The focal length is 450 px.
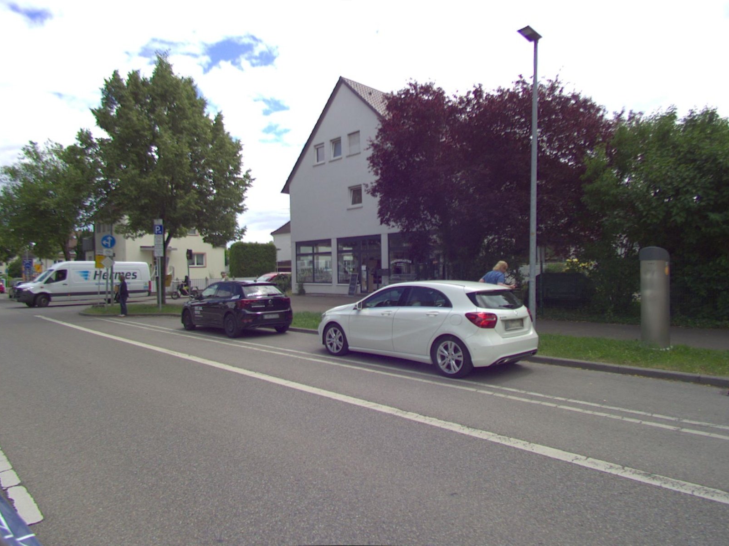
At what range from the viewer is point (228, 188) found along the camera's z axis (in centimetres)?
2290

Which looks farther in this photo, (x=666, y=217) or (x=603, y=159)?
(x=603, y=159)

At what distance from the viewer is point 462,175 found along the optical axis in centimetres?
1340

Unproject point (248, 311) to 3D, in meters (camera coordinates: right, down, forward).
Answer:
(-2.89, 0.93, 11.18)

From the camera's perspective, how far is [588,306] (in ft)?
48.2

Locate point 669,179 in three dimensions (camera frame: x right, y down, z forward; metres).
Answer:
(6.71, -2.00, 10.24)

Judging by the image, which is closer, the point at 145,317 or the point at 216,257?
the point at 145,317

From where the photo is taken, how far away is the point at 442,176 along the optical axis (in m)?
13.0

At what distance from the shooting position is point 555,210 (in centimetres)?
1239

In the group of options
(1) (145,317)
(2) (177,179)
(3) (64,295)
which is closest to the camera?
(1) (145,317)

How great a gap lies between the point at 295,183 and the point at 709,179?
2112 cm

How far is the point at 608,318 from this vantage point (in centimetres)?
1181

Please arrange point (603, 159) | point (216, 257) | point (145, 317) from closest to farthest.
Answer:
point (603, 159)
point (145, 317)
point (216, 257)

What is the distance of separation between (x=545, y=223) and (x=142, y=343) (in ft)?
40.4

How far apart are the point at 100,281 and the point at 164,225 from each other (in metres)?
10.9

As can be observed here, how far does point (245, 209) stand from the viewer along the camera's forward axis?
76.9 feet

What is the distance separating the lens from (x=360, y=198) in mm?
24624

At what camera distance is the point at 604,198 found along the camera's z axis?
37.3 feet

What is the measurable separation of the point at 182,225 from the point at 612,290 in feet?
61.7

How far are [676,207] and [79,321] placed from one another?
62.6 ft

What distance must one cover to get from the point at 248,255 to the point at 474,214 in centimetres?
3401

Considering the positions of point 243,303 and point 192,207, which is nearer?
point 243,303

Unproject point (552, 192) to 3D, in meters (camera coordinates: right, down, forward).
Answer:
(5.13, -2.14, 12.61)
